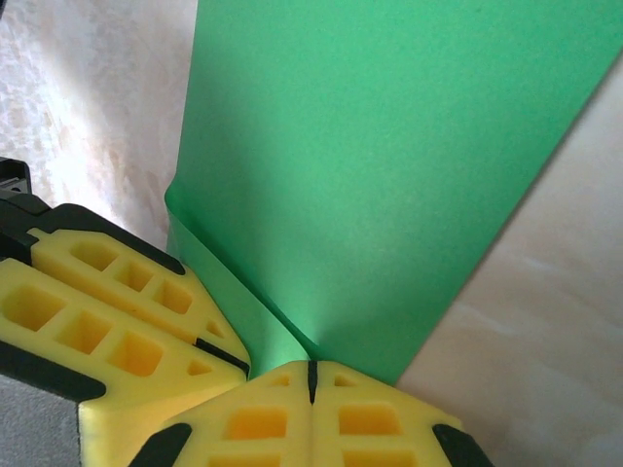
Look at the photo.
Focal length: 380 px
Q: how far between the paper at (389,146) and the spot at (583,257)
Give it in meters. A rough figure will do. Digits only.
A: 0.04
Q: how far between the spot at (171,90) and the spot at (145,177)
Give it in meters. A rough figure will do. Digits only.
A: 0.04
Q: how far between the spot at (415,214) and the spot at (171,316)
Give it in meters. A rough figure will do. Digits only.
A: 0.07
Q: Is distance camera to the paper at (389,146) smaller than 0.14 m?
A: Yes.
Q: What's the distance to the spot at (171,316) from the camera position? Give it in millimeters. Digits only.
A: 100
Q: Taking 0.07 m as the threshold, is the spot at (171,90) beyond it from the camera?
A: Yes.
